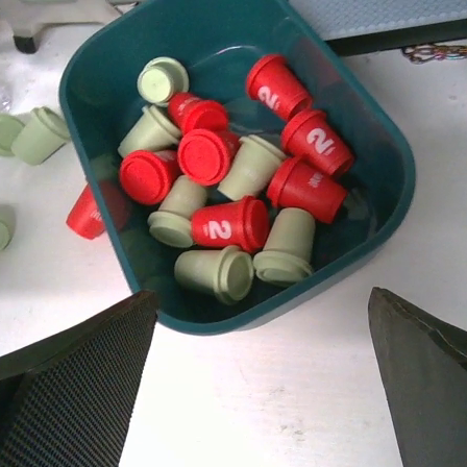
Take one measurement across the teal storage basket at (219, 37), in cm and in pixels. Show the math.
Real size ≈ 16.2 cm
Opposite edges: (106, 222), (352, 75)
Size in the image = √((352 - 106)² + (222 - 75)²) = 287 px
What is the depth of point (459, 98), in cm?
27.9
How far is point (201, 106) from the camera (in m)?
0.282
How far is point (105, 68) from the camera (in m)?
0.306
